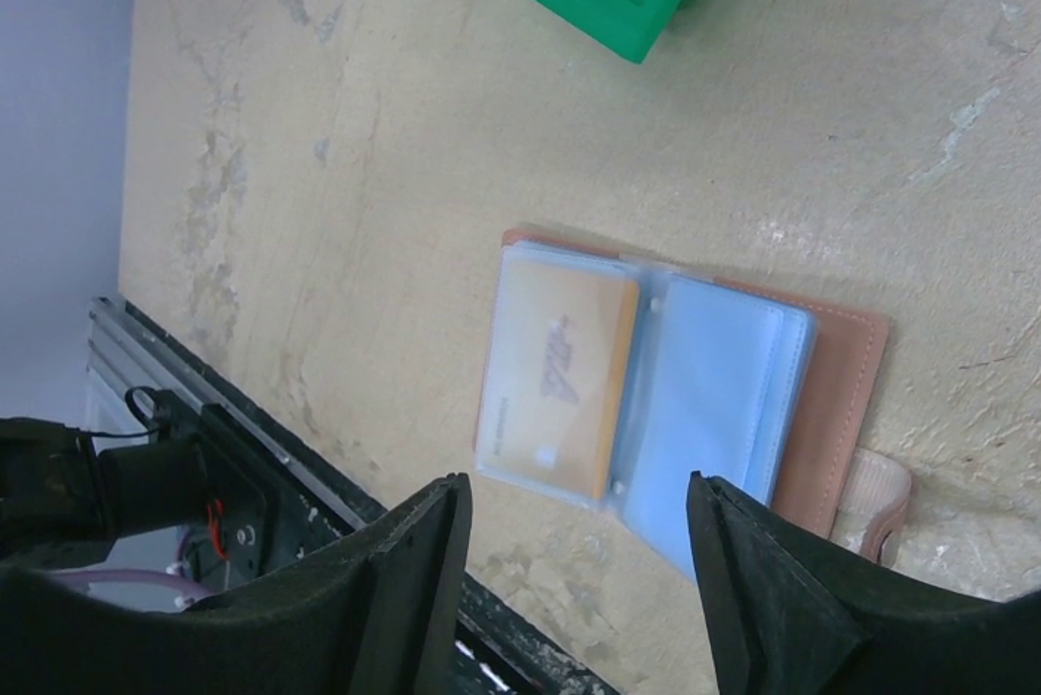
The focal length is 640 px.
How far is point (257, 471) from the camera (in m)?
0.43
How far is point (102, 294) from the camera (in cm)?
63.7
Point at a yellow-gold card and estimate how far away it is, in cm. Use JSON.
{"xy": [565, 315], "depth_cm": 24.5}
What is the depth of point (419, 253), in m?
0.33
